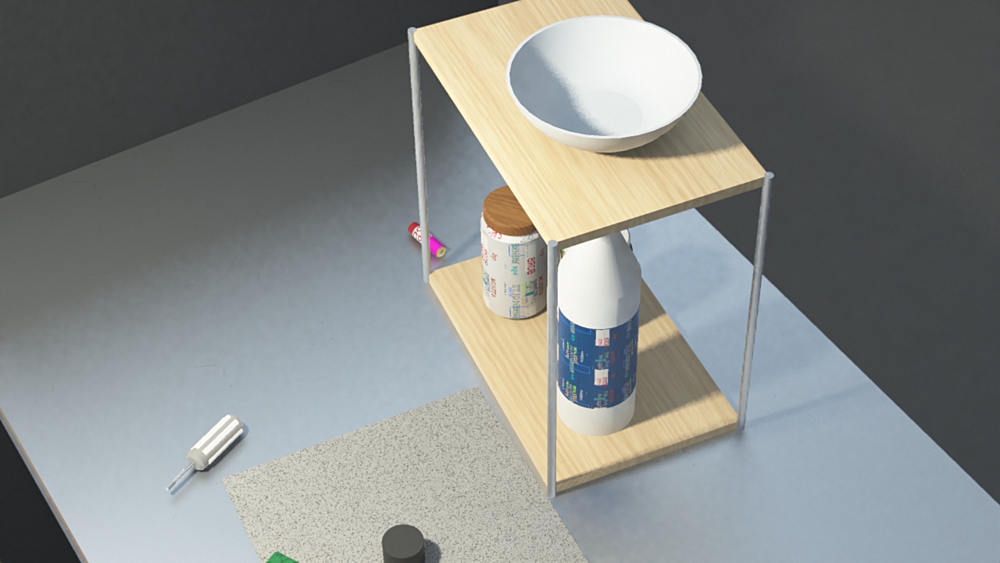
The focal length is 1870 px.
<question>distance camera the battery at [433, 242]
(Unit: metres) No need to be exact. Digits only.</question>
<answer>2.0</answer>
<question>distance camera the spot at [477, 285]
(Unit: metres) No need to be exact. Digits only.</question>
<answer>2.0</answer>
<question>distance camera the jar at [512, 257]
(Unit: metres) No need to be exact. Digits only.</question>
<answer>1.8</answer>
